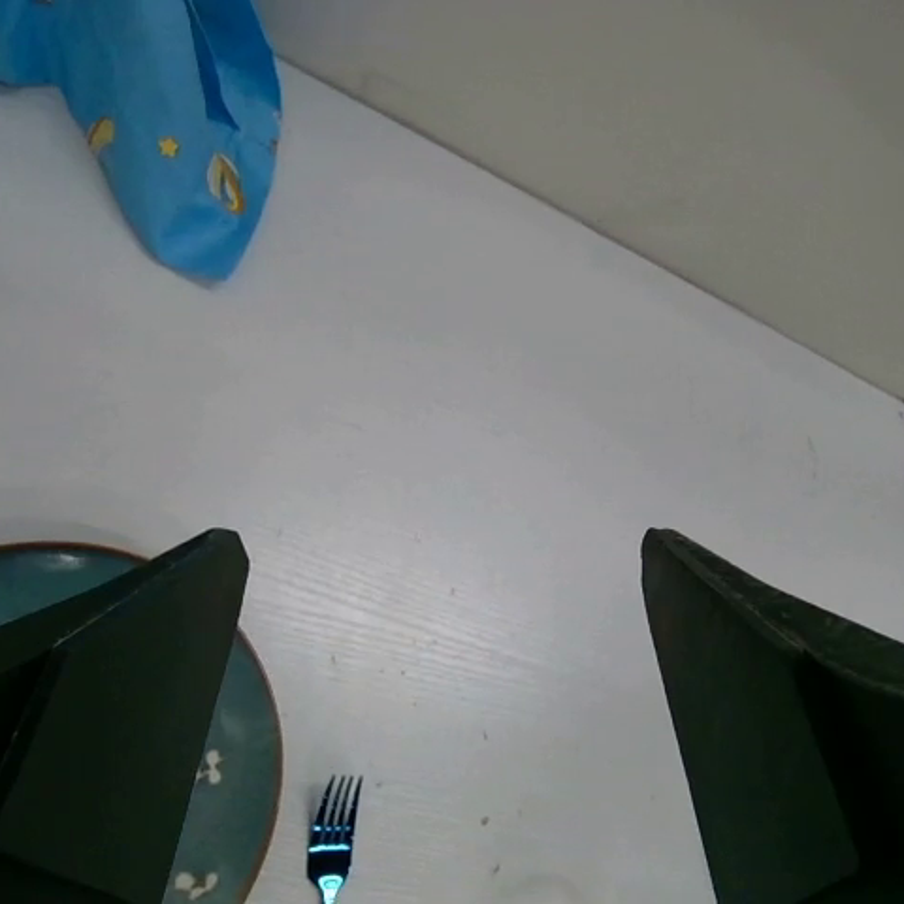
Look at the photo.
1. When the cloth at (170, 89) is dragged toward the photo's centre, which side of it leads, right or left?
right
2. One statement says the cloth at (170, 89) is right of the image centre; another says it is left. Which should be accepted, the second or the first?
the second
